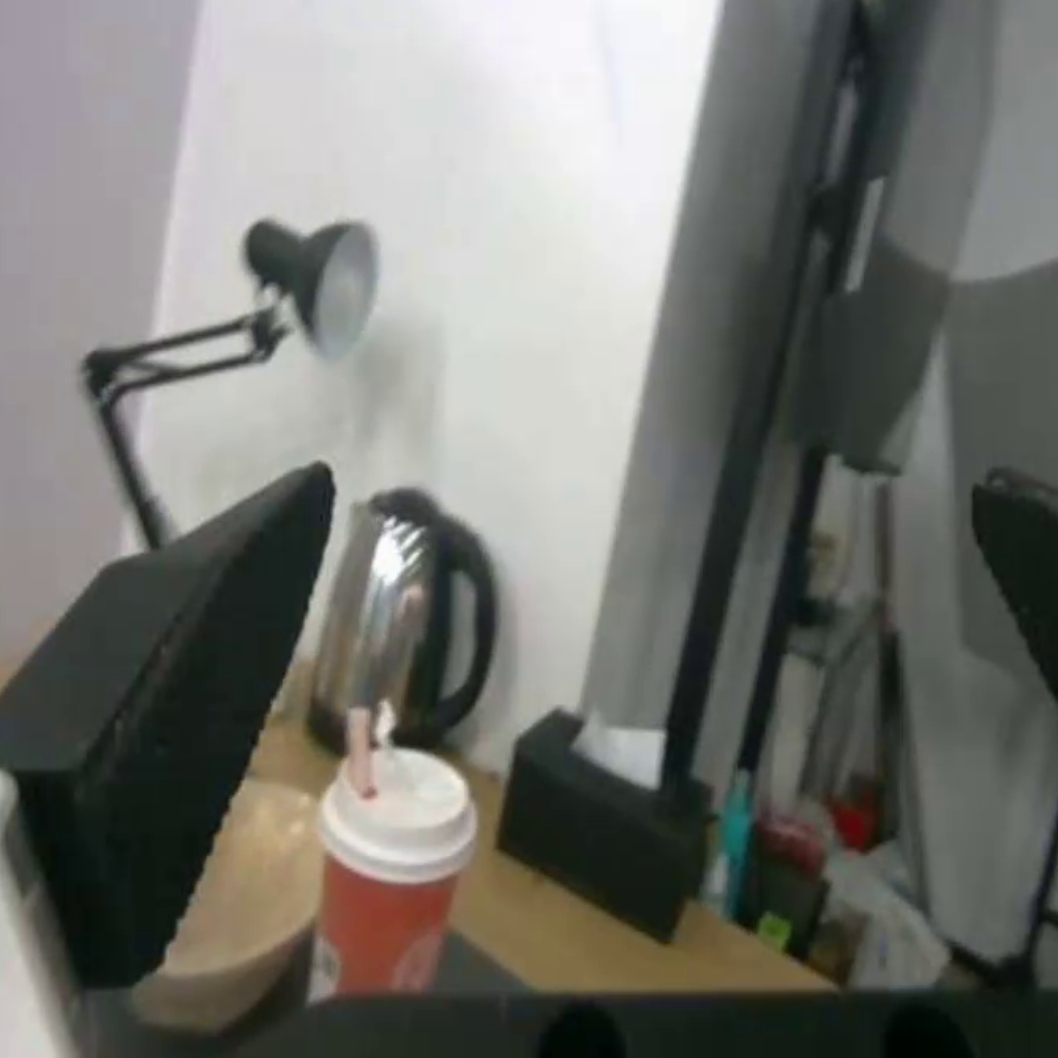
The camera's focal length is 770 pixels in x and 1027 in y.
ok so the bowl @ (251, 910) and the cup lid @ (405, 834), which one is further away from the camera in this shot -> The bowl
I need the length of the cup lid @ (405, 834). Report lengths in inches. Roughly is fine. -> 3 in
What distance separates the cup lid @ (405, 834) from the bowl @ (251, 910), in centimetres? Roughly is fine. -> 27 cm
